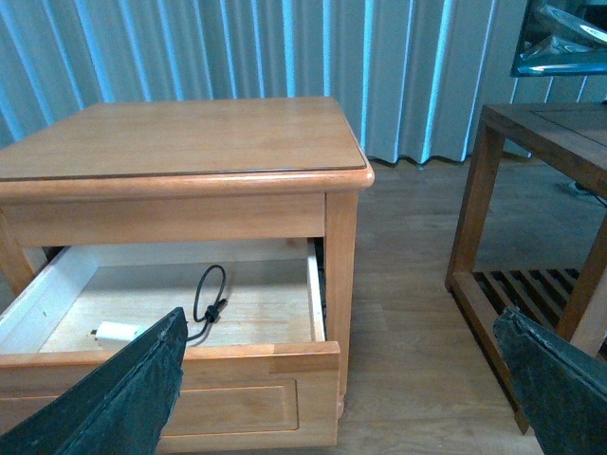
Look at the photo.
How far left or right, up or down, and forward or back must the fingertips move to reach the charger located at <118, 331>? Answer in a sentence. -> Using the gripper's own axes, the move from the fingertips to the charger located at <118, 331> is 8.9 inches to the left, 9.8 inches down and 9.6 inches forward.
